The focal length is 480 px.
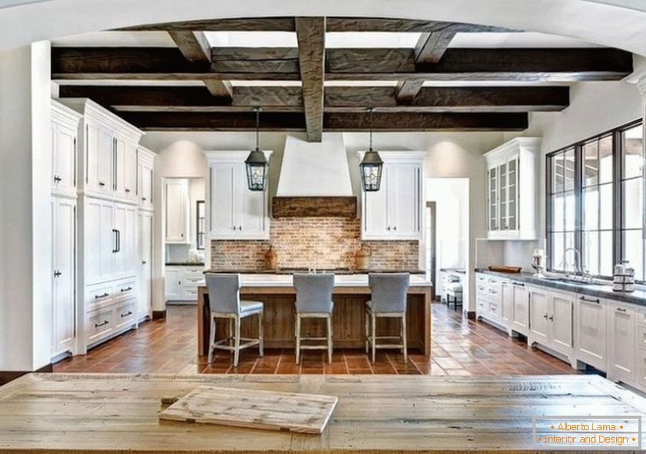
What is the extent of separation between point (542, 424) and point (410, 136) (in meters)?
7.31

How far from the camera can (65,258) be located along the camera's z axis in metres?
5.18

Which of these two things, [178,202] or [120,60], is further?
[178,202]

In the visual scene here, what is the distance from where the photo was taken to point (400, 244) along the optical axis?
838 cm

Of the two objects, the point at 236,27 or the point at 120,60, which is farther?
the point at 120,60

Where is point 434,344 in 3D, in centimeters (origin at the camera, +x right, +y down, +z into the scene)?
(141, 149, 611)

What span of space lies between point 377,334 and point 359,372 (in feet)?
3.21

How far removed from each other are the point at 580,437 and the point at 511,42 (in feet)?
13.3

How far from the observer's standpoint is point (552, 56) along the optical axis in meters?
4.64

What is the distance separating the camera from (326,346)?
5.46m

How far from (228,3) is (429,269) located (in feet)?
30.4

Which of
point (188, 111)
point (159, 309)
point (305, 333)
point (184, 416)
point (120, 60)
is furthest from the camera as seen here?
point (159, 309)

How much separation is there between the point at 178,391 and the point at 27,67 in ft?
12.3

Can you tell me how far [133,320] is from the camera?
7.03 metres

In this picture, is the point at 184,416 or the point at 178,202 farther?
the point at 178,202

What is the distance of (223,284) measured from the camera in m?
5.04

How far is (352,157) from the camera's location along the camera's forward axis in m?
8.41

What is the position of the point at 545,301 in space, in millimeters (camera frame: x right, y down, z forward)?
(2560, 858, 5516)

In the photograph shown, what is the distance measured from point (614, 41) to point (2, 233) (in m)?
4.71

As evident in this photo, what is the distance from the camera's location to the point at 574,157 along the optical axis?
19.9 feet

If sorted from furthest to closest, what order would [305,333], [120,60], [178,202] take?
[178,202], [305,333], [120,60]

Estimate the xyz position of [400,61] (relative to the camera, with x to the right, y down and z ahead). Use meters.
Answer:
(0.72, -1.53, 4.45)

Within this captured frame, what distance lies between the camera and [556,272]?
6387 millimetres
